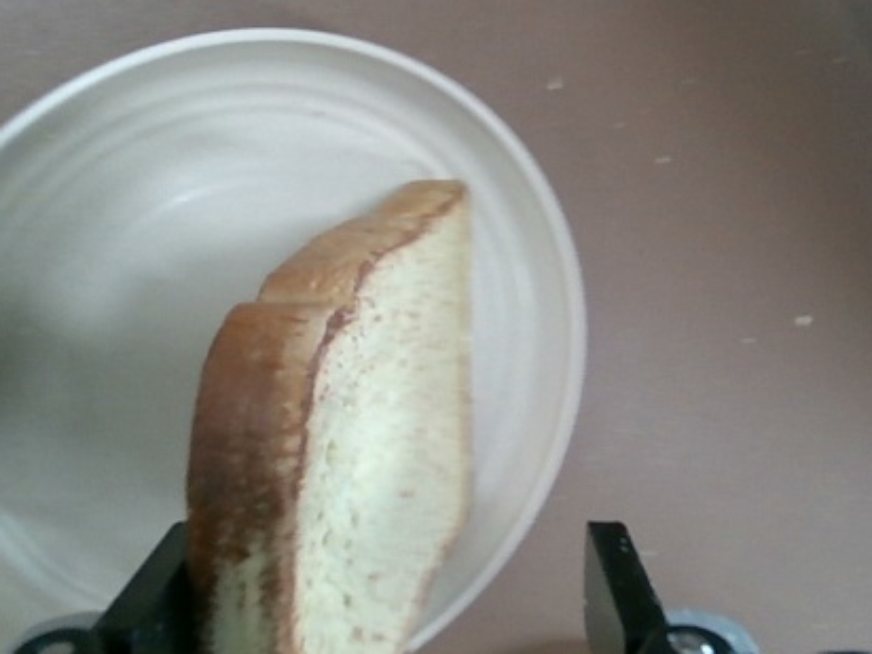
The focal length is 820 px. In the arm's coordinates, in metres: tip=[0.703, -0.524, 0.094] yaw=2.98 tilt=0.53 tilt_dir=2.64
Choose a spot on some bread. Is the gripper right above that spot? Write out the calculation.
Bread: at (329, 479)
Going straight down, the gripper lands at: (378, 527)
Error right in the picture ≈ -0.015 m
Error up in the picture ≈ 0.023 m
Picture right, in the arm's axes = (cos(yaw), sin(yaw)) = (cos(2.98), sin(2.98)) = (-0.987, 0.161)
Picture up, in the arm's axes = (-sin(yaw), cos(yaw)) = (-0.161, -0.987)
Move = error right * picture right + error up * picture up = -0.015 * (-0.987, 0.161) + 0.023 * (-0.161, -0.987) = (0.011, -0.025) m
Goal = tip + move = (0.703, -0.524) + (0.011, -0.025) = (0.714, -0.549) m
Length of the move = sqrt(0.011^2 + (-0.025)^2) = 0.027 m
Lined up (within 0.02 m)? 0.027 >= 0.02, so no
